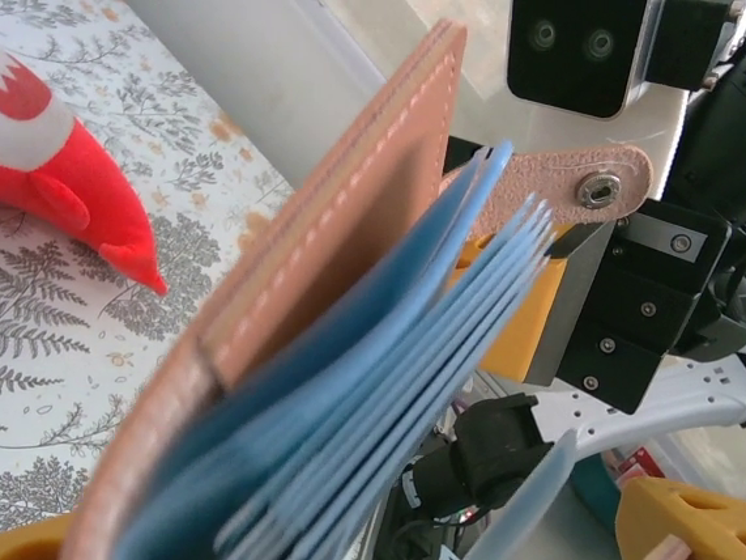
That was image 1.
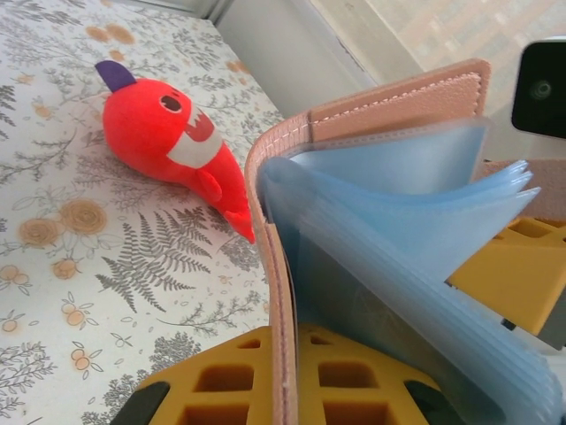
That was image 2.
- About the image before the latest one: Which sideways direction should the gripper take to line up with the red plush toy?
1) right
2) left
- 2
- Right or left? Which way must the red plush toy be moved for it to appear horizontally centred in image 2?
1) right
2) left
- 1
